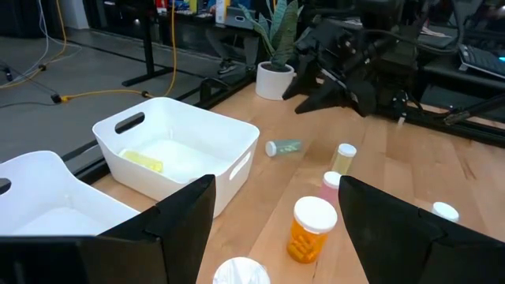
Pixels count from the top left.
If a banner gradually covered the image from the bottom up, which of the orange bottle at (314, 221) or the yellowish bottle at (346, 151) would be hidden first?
The orange bottle
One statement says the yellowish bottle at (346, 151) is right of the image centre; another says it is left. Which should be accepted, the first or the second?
The first
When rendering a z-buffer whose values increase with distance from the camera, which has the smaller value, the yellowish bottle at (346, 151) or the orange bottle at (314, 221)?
The orange bottle
